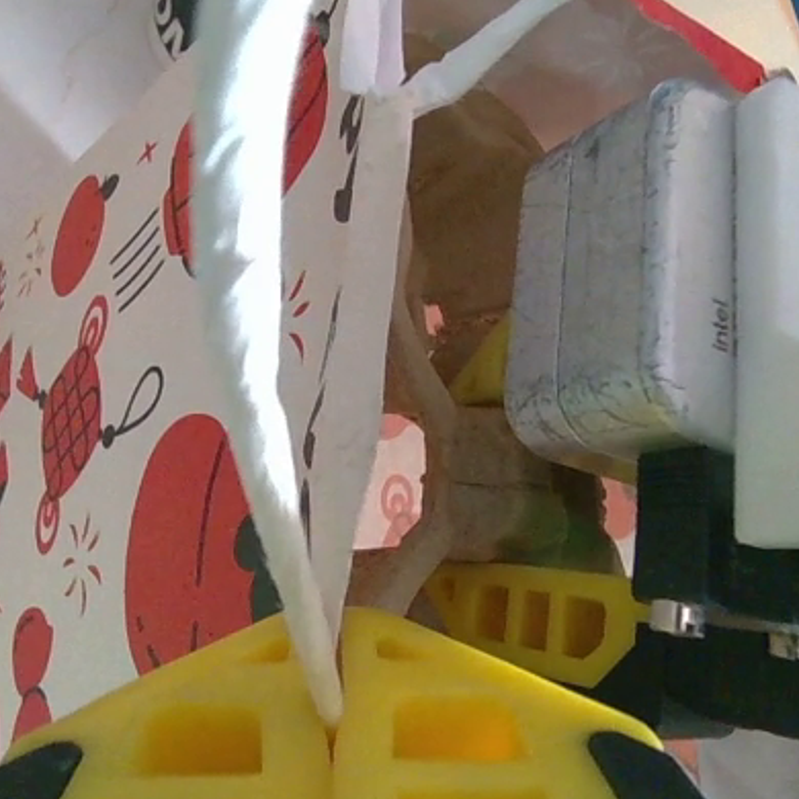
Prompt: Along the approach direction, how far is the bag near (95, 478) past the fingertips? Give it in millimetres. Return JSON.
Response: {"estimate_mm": 75}

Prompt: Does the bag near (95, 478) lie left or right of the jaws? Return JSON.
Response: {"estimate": "left"}

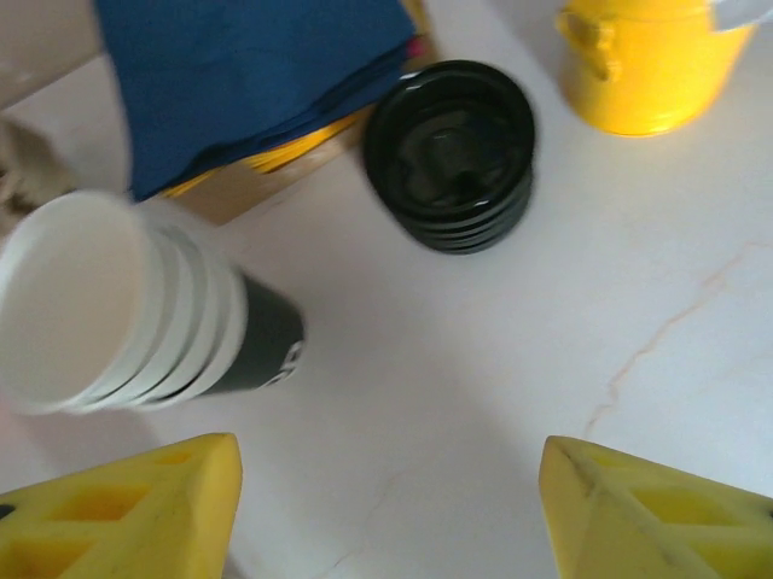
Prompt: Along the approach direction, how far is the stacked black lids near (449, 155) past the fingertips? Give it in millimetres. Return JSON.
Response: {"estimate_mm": 187}

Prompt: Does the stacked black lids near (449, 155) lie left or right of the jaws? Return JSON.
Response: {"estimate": "right"}

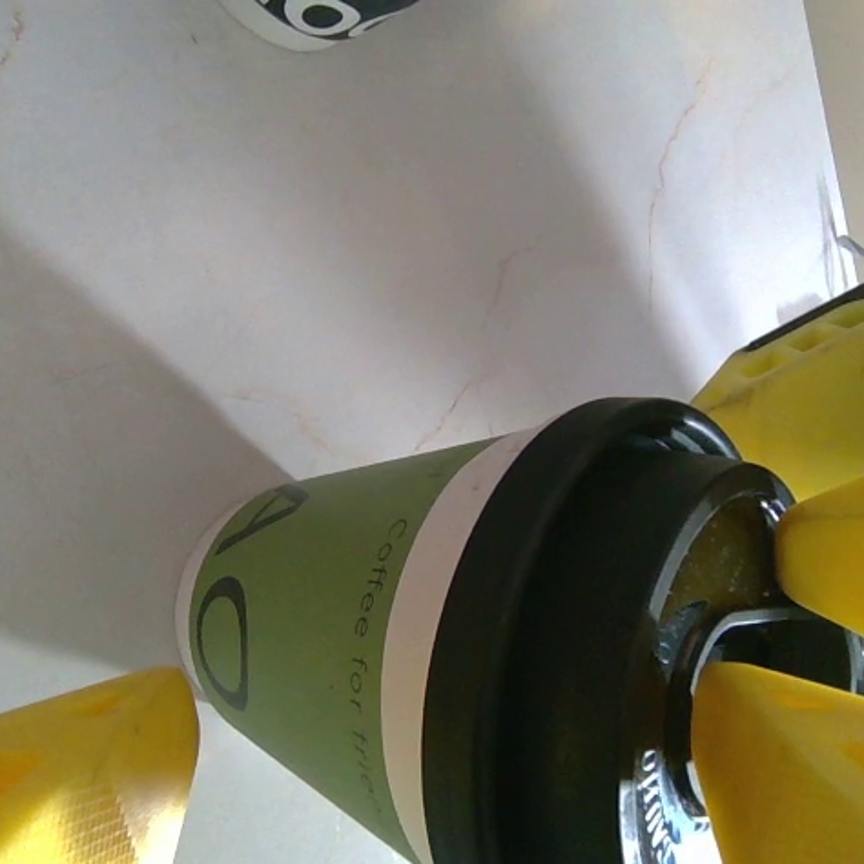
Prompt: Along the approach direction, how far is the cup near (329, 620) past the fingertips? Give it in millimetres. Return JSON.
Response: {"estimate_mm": 19}

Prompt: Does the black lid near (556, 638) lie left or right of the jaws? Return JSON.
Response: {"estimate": "right"}

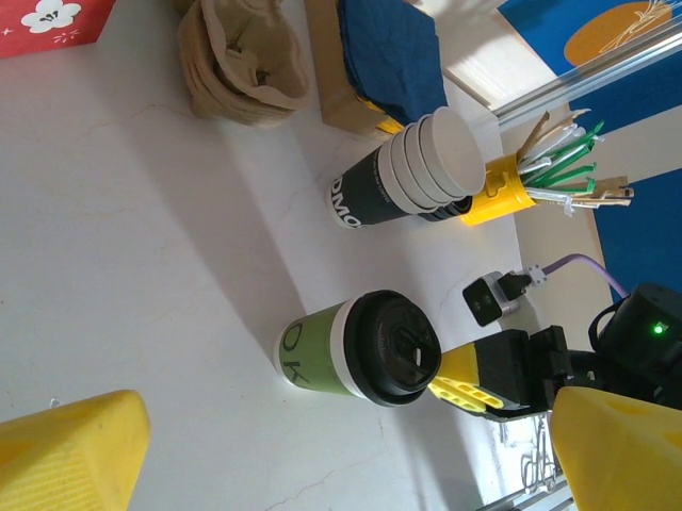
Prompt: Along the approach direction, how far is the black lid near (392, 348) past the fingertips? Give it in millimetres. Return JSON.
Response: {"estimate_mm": 178}

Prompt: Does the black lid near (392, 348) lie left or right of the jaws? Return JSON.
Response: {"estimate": "right"}

